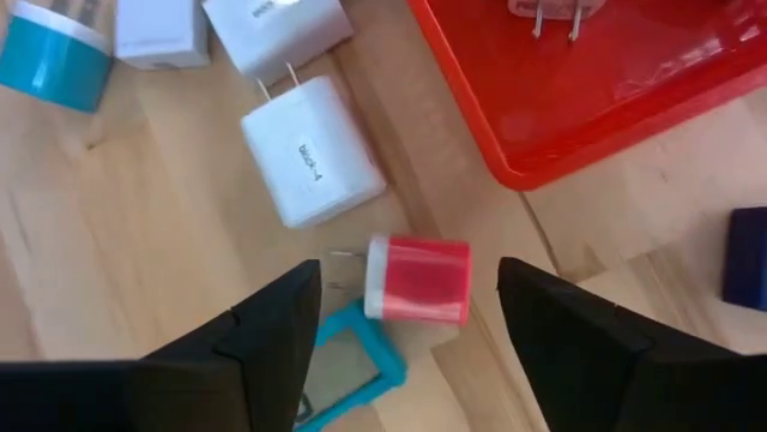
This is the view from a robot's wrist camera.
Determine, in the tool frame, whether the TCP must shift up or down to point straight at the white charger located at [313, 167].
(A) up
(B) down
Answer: (A) up
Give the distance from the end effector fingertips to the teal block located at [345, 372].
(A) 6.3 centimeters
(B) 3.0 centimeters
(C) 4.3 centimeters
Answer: (A) 6.3 centimeters
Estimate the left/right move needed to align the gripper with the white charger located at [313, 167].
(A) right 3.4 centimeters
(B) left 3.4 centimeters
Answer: (B) left 3.4 centimeters
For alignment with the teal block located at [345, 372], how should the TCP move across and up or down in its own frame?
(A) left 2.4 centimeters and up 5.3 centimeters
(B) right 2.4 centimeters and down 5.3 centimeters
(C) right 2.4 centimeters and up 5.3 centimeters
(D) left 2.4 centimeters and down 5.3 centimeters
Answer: (D) left 2.4 centimeters and down 5.3 centimeters
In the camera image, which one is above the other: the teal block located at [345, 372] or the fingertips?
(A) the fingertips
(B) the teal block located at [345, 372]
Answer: (A) the fingertips
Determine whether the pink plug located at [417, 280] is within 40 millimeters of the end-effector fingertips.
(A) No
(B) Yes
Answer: (B) Yes
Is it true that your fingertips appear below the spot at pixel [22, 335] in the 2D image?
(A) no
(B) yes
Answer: (A) no
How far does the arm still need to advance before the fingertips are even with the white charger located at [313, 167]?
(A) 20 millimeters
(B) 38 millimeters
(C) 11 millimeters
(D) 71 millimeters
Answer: (B) 38 millimeters
